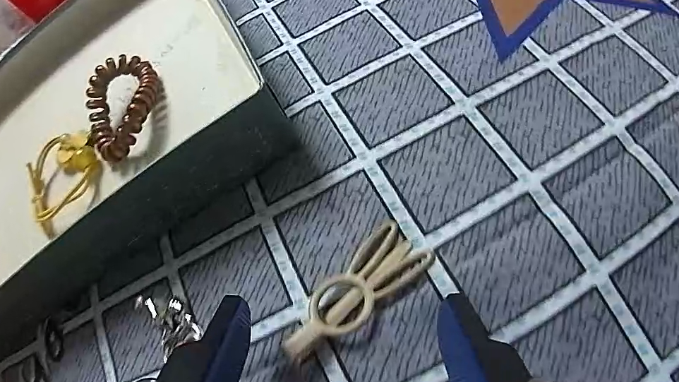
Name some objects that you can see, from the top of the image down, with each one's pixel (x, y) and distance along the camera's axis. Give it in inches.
- brown spiral hair tie: [113, 146]; 7.2 in
- yellow hair tie: [75, 152]; 7.3 in
- beige hair clip: [341, 304]; 5.3 in
- silver hair clip: [178, 326]; 5.6 in

